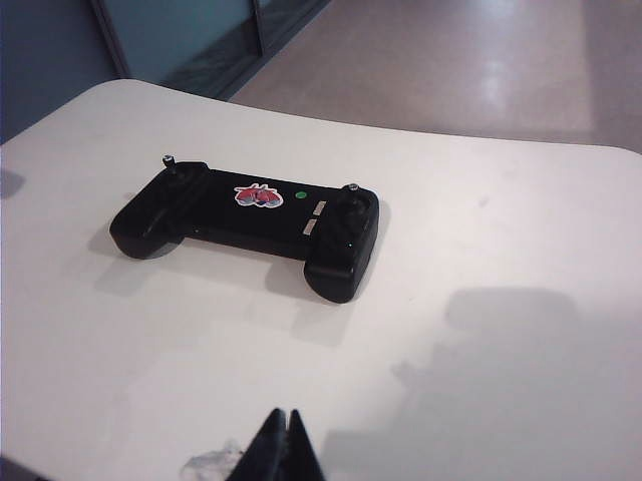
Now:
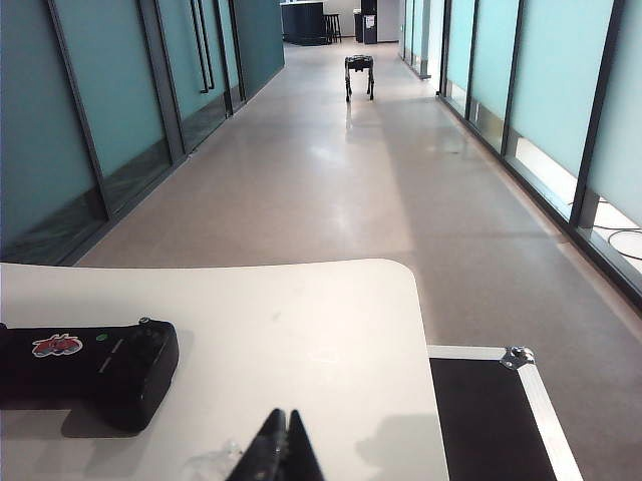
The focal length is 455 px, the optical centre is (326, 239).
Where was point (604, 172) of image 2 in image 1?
out of view
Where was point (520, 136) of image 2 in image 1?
out of view
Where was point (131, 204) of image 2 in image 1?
[283, 40]
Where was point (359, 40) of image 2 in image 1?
out of view
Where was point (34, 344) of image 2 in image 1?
[236, 190]
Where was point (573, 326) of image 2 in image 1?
out of view
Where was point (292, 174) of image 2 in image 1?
[456, 20]
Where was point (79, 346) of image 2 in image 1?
[280, 200]
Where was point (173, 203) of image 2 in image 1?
[323, 43]
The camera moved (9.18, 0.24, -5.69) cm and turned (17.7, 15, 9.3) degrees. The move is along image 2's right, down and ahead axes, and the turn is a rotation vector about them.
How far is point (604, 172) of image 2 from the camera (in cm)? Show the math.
Same point in image 1: out of view, so can't triangulate
Depth by eye ≈ 185.3 cm
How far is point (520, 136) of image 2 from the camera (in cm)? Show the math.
Same point in image 1: out of view, so can't triangulate
Depth by eye ≈ 292.0 cm
